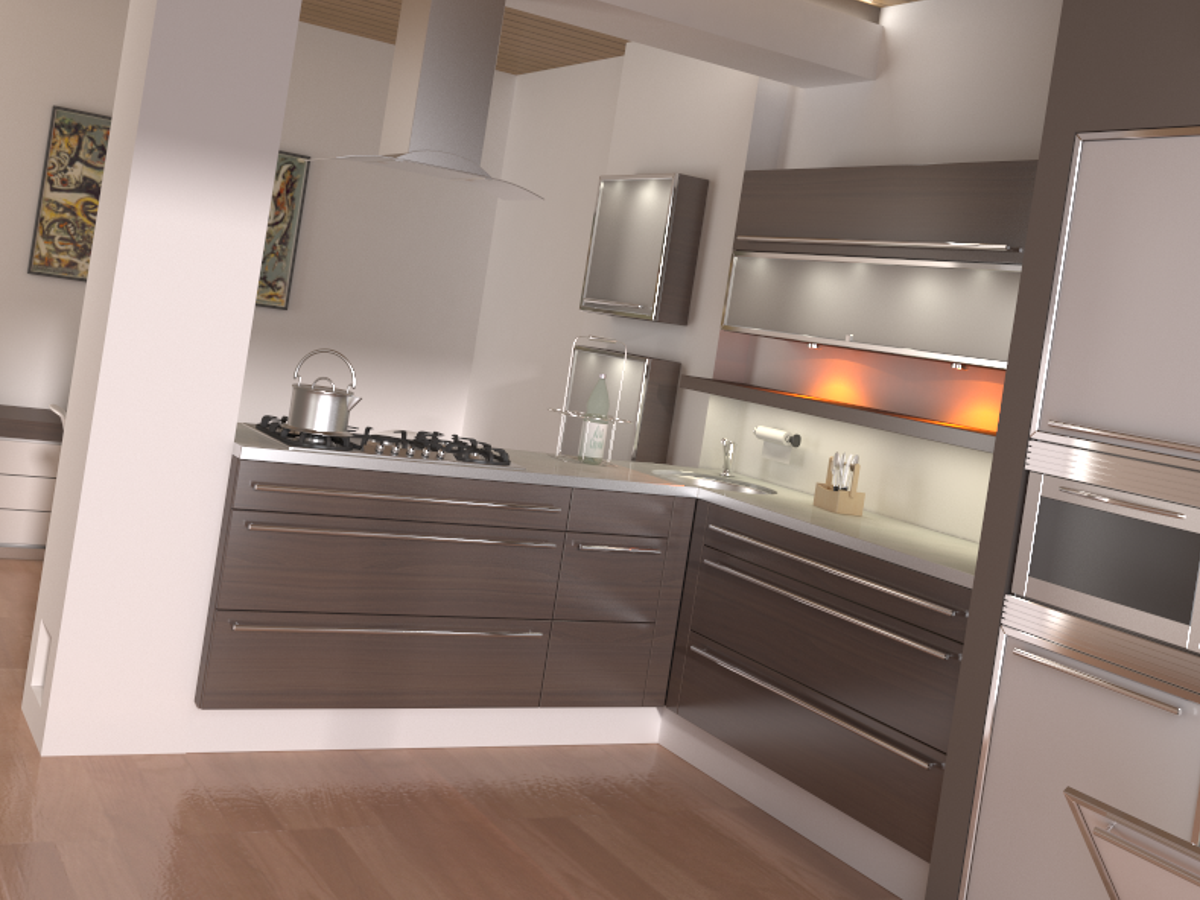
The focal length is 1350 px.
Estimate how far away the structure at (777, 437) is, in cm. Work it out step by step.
Edges: (754, 430), (801, 441)
Actual span ~ 18.2 cm
Span in pixels = sqrt((801 - 754)**2 + (441 - 430)**2) = 48 px
Distance from the camera = focal length * actual span / span in pixels = 1350 * 18.2 / 48 = 511.9 cm
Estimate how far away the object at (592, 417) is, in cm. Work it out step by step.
Edges: (602, 373), (591, 461)
Actual span ~ 31.5 cm
Span in pixels = sqrt((602 - 591)**2 + (461 - 373)**2) = 89 px
Distance from the camera = focal length * actual span / span in pixels = 1350 * 31.5 / 89 = 477.8 cm
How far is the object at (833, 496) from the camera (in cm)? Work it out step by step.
Edges: (832, 457), (832, 512)
Actual span ~ 18.7 cm
Span in pixels = 512 - 457 = 55 px
Distance from the camera = focal length * actual span / span in pixels = 1350 * 18.7 / 55 = 459.0 cm
